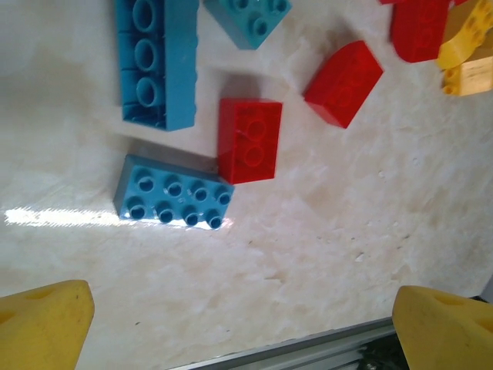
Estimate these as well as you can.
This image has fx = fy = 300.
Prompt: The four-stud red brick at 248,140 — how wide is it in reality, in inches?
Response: 1.4 in

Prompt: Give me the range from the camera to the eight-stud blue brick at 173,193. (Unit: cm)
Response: 16.7 cm

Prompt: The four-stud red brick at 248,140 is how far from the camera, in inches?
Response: 7.0 in

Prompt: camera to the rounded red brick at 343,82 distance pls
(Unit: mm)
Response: 193 mm

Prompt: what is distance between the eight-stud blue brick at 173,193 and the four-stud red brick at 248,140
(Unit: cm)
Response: 5.3 cm

